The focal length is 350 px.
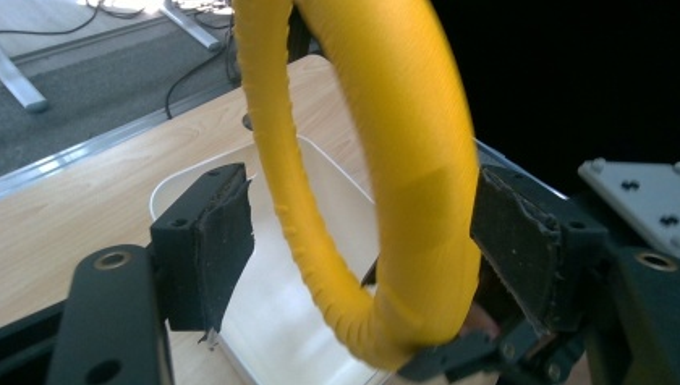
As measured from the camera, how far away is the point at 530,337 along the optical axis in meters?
0.17

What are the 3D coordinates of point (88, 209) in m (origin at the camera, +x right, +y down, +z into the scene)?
(-0.320, 0.022, 0.444)

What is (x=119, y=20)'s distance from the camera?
66.22 inches

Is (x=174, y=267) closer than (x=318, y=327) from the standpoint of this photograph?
Yes

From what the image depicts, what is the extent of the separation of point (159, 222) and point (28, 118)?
161.0 cm

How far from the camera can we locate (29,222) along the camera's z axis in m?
0.42

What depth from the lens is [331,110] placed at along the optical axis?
66.4 cm

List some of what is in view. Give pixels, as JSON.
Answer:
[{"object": "ring", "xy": [402, 185]}]

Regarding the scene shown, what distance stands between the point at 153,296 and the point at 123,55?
73.31 inches

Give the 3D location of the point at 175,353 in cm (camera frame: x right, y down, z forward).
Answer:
(-17.5, 17.2, 37.3)

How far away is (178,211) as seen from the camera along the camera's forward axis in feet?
0.25

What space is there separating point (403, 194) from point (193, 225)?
63mm

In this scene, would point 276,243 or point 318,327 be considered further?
point 276,243

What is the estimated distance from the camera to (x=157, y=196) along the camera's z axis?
0.32m

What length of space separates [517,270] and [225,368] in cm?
37.5

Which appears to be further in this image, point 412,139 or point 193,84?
point 193,84

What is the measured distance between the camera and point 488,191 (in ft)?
0.32

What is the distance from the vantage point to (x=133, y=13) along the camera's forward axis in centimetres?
173.7
